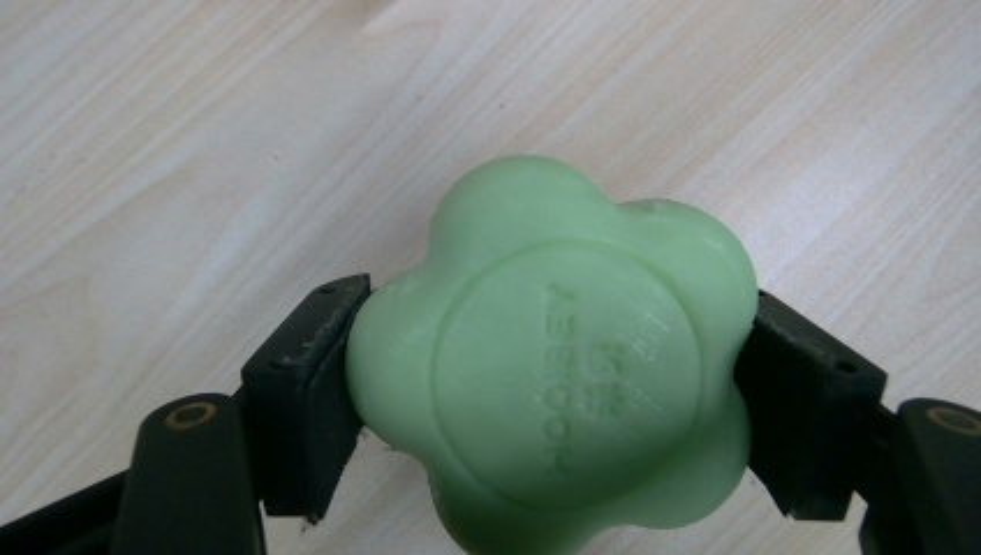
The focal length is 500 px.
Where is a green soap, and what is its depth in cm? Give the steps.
Pixel: (542, 350)
Edges: (348, 354), (736, 354)
Apparent span = 736 − 348 = 388 px
True span ≈ 5.9 cm
Depth = focal length × true span / apparent span = 500 × 5.9 / 388 = 7.6 cm
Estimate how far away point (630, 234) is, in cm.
7.1
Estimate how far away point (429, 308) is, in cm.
7.1
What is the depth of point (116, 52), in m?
0.15
